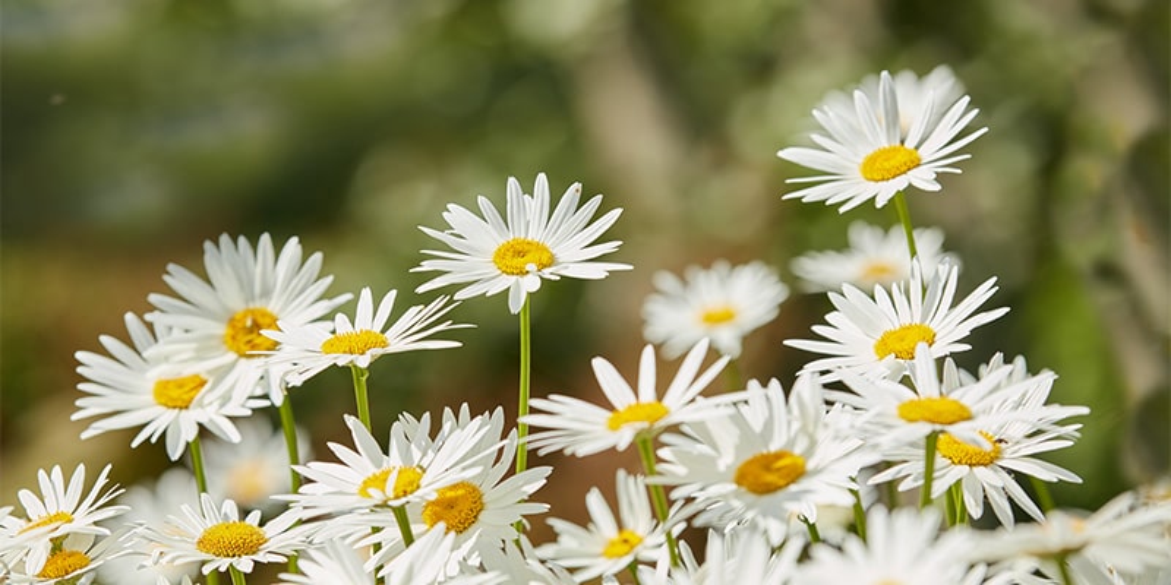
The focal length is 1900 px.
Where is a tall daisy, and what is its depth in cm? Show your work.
Position in the image: (520, 243)
Edges: (412, 269), (616, 220)
Size in pixels = √((616 - 412)² + (269 - 220)²) = 210 px
Real size ≈ 5.3 cm
Depth = focal length · real size / size in pixels = 1900 · 5.3 / 210 = 48.0 cm
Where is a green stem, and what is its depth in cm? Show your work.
Position in the image: (524, 388)
Edges: (518, 473), (527, 296)
Size in pixels = √((527 - 518)² + (473 - 296)²) = 177 px
Real size ≈ 4.2 cm
Depth = focal length · real size / size in pixels = 1900 · 4.2 / 177 = 45.1 cm
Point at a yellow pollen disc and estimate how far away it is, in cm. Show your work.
Position in the image: (770, 471)
Edges: (734, 480), (804, 462)
Size in pixels = √((804 - 734)² + (480 - 462)²) = 72 px
Real size ≈ 1.5 cm
Depth = focal length · real size / size in pixels = 1900 · 1.5 / 72 = 39.6 cm
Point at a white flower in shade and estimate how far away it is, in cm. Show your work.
Position in the image: (896, 323)
Edges: (785, 344), (996, 288)
Size in pixels = √((996 - 785)² + (344 - 288)²) = 218 px
Real size ≈ 5.3 cm
Depth = focal length · real size / size in pixels = 1900 · 5.3 / 218 = 46.2 cm
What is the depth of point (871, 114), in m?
0.505
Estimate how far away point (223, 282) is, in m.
0.513
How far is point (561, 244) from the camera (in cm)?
48.0
